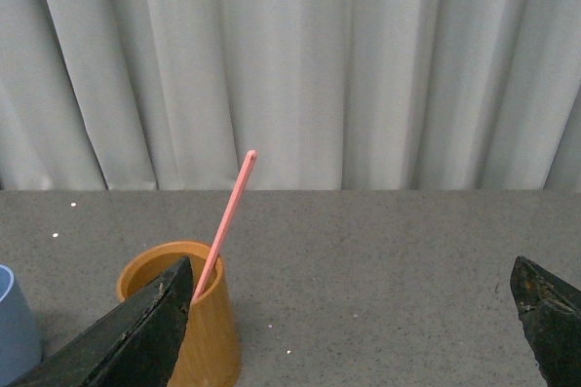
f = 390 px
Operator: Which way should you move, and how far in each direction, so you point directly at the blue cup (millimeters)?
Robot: To aim the arm at the blue cup, jog it 278 mm left and 237 mm down.
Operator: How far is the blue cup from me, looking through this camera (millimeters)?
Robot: The distance between the camera and the blue cup comes out to 355 mm.
